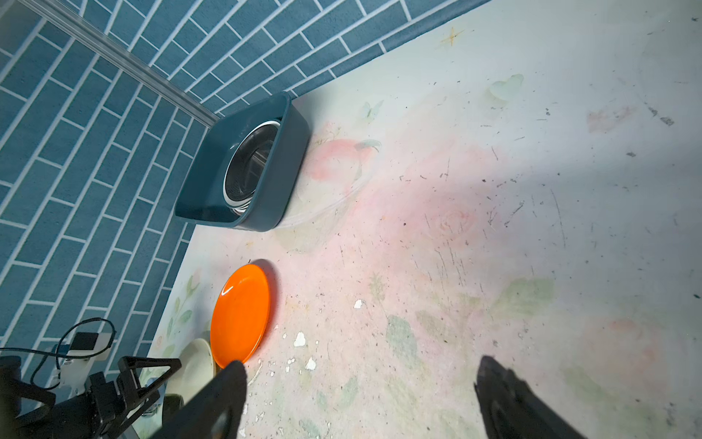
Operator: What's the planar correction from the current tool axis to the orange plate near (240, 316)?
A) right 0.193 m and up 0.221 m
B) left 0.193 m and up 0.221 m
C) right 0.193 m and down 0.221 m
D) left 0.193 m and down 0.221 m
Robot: D) left 0.193 m and down 0.221 m
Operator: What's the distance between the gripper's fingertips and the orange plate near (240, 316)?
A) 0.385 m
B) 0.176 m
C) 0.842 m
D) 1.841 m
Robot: A) 0.385 m
